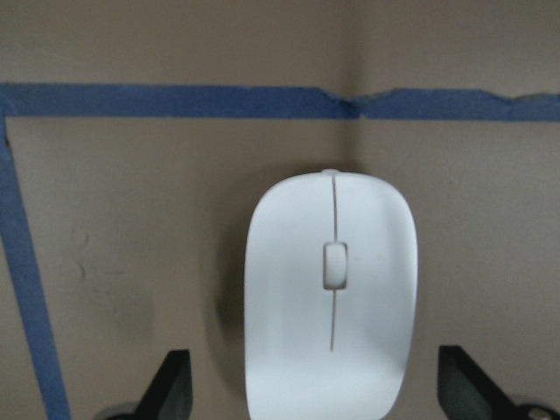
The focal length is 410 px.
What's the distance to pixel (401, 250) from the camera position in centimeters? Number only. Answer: 13.0
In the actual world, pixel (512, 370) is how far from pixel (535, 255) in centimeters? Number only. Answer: 5.8
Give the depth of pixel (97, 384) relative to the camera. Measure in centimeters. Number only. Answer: 16.6
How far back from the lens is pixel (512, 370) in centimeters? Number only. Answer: 18.1
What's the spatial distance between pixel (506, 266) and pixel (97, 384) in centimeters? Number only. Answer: 17.1
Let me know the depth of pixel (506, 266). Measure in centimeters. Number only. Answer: 16.0
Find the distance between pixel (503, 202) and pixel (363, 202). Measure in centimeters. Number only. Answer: 6.1
